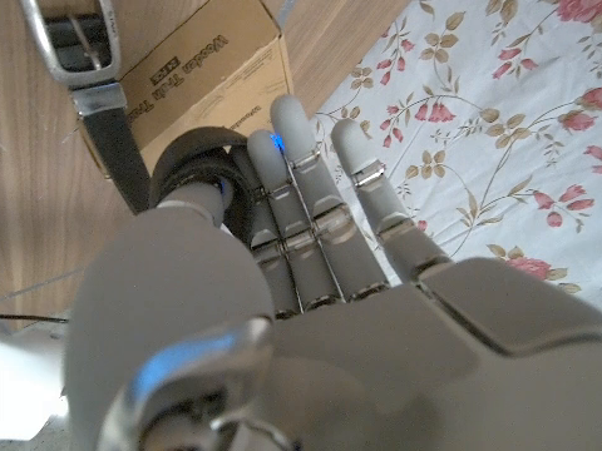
depth of point [179, 100] (inches): 10.0
depth reading for point [455, 41] (inches): 18.3
farther of point [470, 168] and point [14, 92]: point [470, 168]
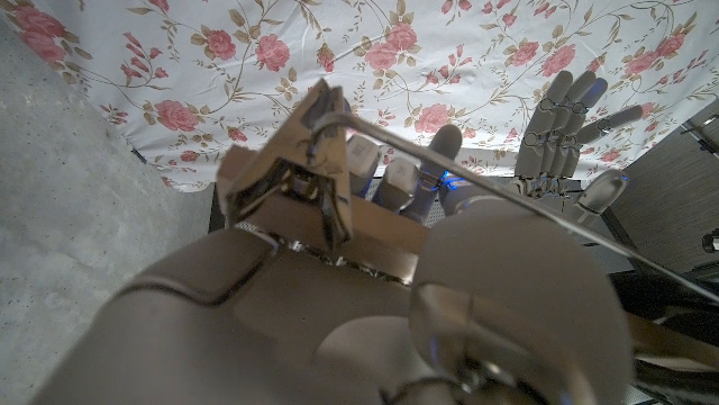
depth of point [73, 181] (inches): 22.5
depth reading for point [612, 77] (inches): 23.6
farther of point [428, 51] and point [212, 123]: point [212, 123]
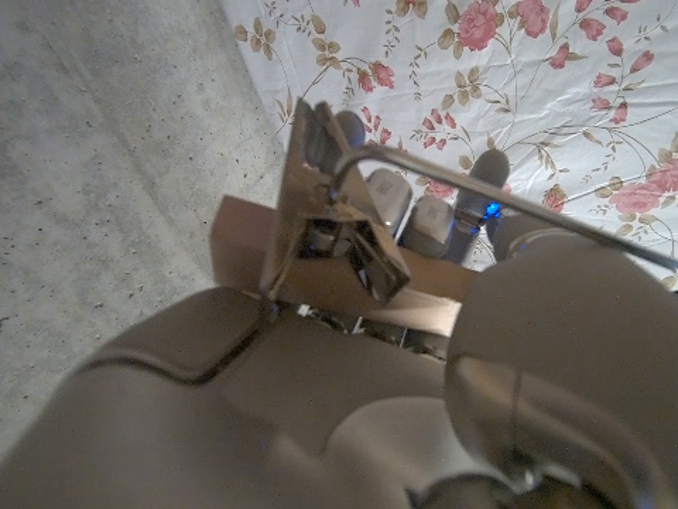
depth of point [205, 224] (inches): 24.3
depth reading for point [485, 137] (inches): 17.7
farther of point [109, 123] and point [174, 194]: point [174, 194]
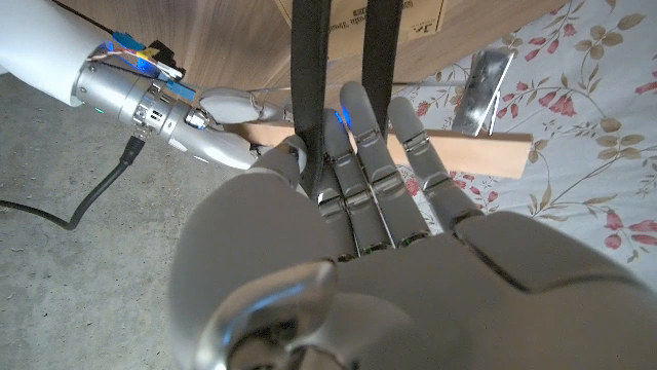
depth of point [66, 150] (inches): 24.3
depth reading for point [124, 236] (inches): 25.2
farther of point [84, 332] and point [499, 204]: point [84, 332]
